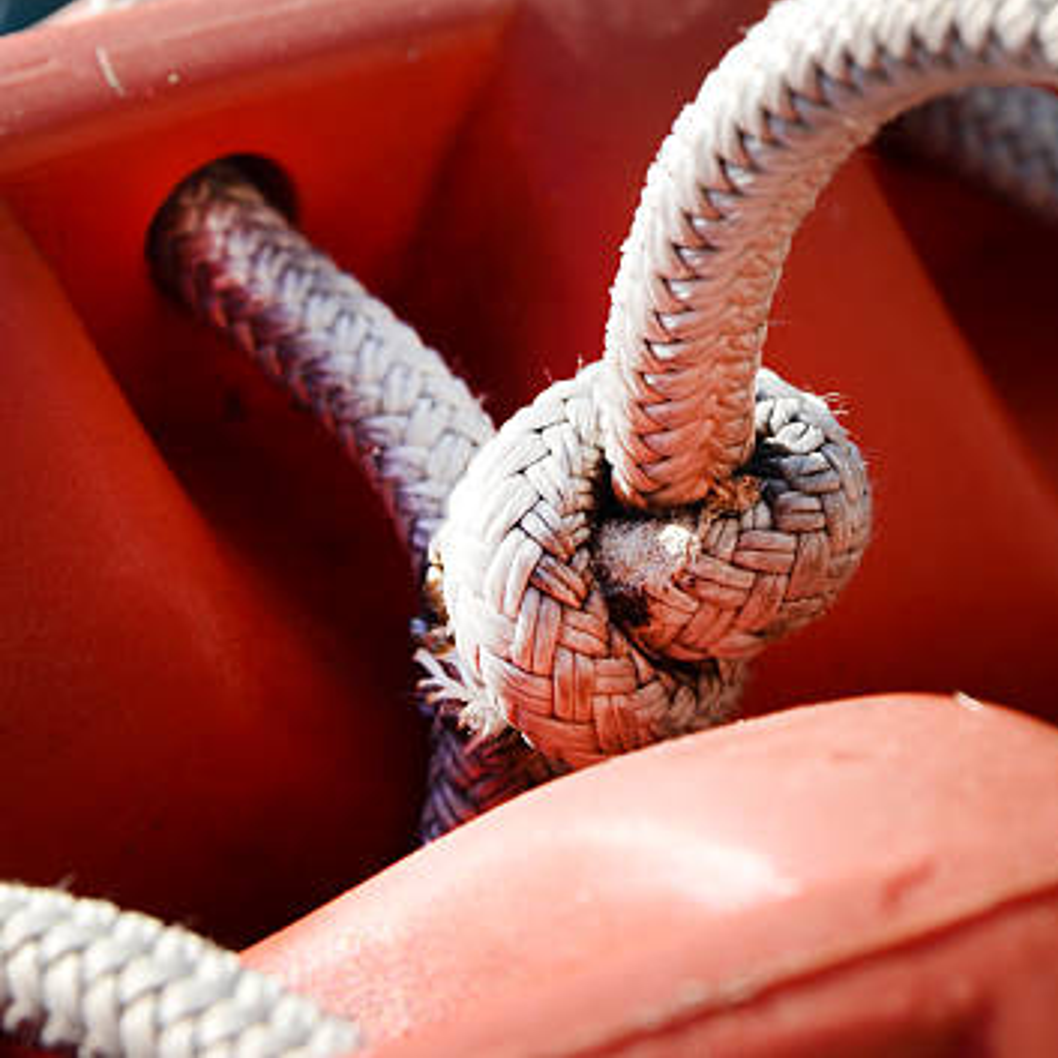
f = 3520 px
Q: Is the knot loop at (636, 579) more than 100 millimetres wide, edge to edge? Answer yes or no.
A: no
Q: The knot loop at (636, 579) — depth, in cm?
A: 46.0 centimetres
